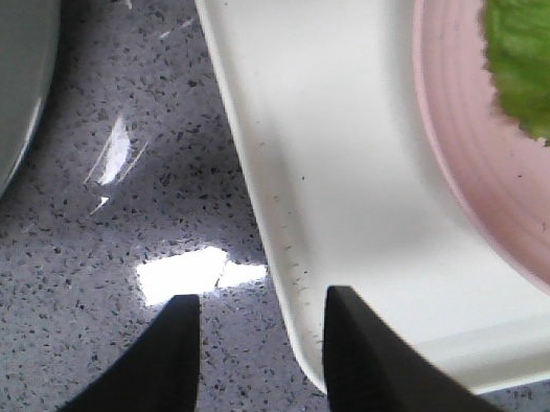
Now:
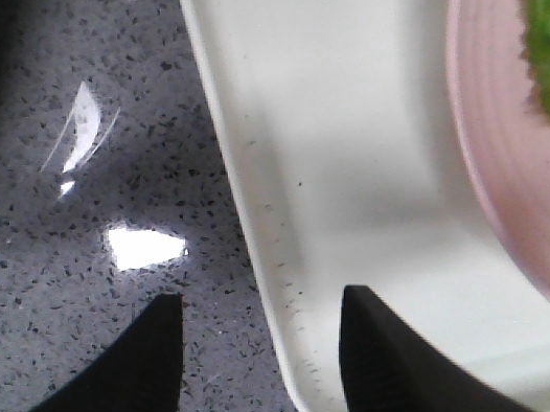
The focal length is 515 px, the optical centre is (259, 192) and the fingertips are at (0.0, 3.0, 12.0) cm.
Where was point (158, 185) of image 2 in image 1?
[185, 182]
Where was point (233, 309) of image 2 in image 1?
[248, 287]
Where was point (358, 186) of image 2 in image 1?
[352, 179]
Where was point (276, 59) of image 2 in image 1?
[281, 74]
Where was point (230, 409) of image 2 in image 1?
[247, 378]
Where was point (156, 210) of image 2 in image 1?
[183, 203]
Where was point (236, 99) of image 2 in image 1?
[249, 109]
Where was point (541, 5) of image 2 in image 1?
[496, 25]
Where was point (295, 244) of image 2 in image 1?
[300, 229]
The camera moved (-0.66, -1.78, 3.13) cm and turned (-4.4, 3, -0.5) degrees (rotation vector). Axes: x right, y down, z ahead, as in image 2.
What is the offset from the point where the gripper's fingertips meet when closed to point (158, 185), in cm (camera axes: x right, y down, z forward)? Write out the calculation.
In image 1: (185, 182)
Lens distortion: small
Without the rotation = (185, 182) rotated by (4.4, -3, 0.5) degrees = (157, 141)
Disparity in y = 141 − 185 = -44 px
Pixels from centre = 141 − 192 = -51 px
Depth = (focal length × move down − pixels from centre × move ahead) / disparity = (515 × (-1.78) − (-51) × 3.13) / (-44) = (-916.7 − (-159.63)) / (-44) = -757.07 / (-44) = 17.2 cm
Right of the camera = (x − centre x) × depth / focal length = (158 − 259) × 17.2 / 515 = -3.4 cm
Down from the camera = (y − centre y) × depth / focal length = (185 − 192) × 17.2 / 515 = -0.2 cm
From the fingertips = (right, down, depth) − fingertips = (-3.4, -0.2, 17.2) − (0.0, 3.0, 12.0) = (-3.4, -3.2, 5.2) cm
Between the fingers? no
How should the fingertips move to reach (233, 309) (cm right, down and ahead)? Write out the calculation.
In image 1: (248, 287)
Lens distortion: small
Without the rotation = (248, 287) rotated by (4.4, -3, 0.5) degrees = (221, 247)
Disparity in y = 247 − 309 = -62 px
Pixels from centre = 247 − 192 = 55 px
Depth = (focal length × move down − pixels from centre × move ahead) / disparity = (515 × (-1.78) − 55 × 3.13) / (-62) = (-916.7 − 172.15) / (-62) = -1088.85 / (-62) = 17.6 cm
Right of the camera = (x − centre x) × depth / focal length = (233 − 259) × 17.6 / 515 = -0.9 cm
Down from the camera = (y − centre y) × depth / focal length = (309 − 192) × 17.6 / 515 = 4.0 cm
From the fingertips = (right, down, depth) − fingertips = (-0.9, 4.0, 17.6) − (0.0, 3.0, 12.0) = (-0.9, 1.0, 5.6) cm
Between the fingers? no
